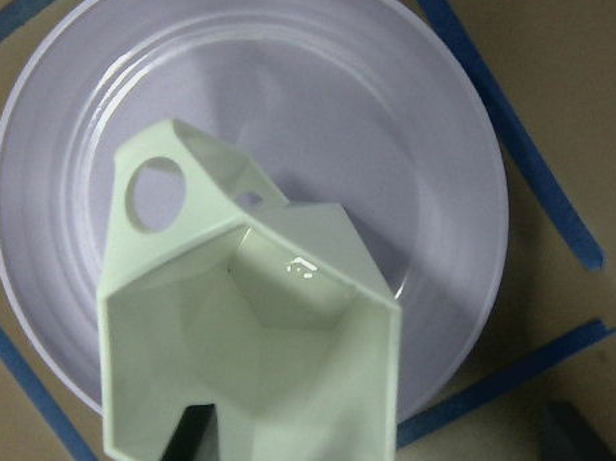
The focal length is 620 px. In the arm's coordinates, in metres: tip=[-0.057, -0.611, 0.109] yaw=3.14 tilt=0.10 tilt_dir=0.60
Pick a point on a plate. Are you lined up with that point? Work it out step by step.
Plate: pixel (274, 51)
Going straight down, the gripper lands at: (383, 409)
Error right in the picture ≈ -0.044 m
Error up in the picture ≈ 0.101 m
Picture right, in the arm's axes = (cos(yaw), sin(yaw)) = (cos(3.14), sin(3.14)) = (-1.000, 0.002)
Picture up, in the arm's axes = (-sin(yaw), cos(yaw)) = (-0.002, -1.000)
Move = error right * picture right + error up * picture up = -0.044 * (-1.000, 0.002) + 0.101 * (-0.002, -1.000) = (0.044, -0.101) m
Target = tip + move = (-0.057, -0.611) + (0.044, -0.101) = (-0.013, -0.712) m
Distance to move = sqrt(0.044^2 + (-0.101)^2) = 0.110 m
Lined up (within 0.02 m)? 0.110 >= 0.02, so no
